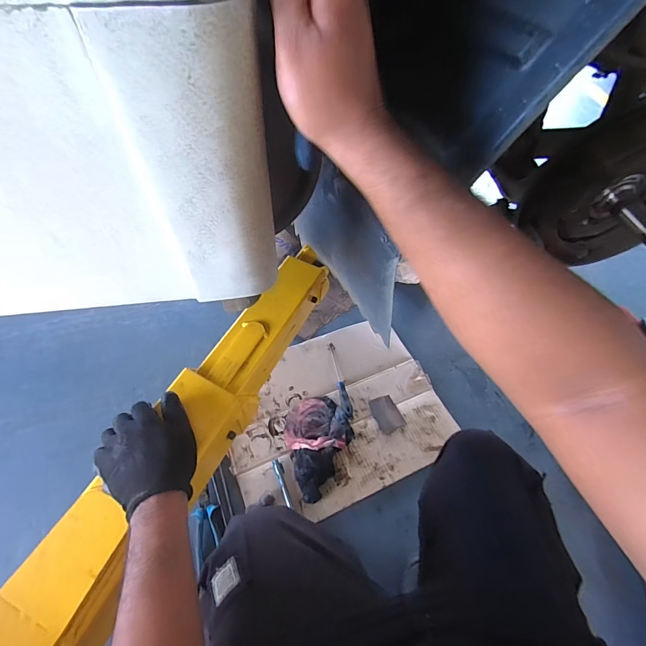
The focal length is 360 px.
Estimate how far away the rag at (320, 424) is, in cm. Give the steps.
Edges: (283, 432), (353, 432)
True span across the line of sight ≈ 18.0 cm
Apparent span = 353 - 283 = 70 px
Depth = focal length × true span / apparent span = 360 × 18.0 / 70 = 92.6 cm
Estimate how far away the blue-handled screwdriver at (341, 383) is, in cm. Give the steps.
Edges: (331, 342), (341, 419)
True span across the line of sight ≈ 21.5 cm
Apparent span = √((341 - 331)² + (419 - 342)²) = 78 px
Depth = focal length × true span / apparent span = 360 × 21.5 / 78 = 99.2 cm
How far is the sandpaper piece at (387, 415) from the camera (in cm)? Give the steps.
Edges: (377, 397), (395, 431)
True span across the line of sight ≈ 10.3 cm
Apparent span = √((395 - 377)² + (431 - 397)²) = 38 px
Depth = focal length × true span / apparent span = 360 × 10.3 / 38 = 97.6 cm
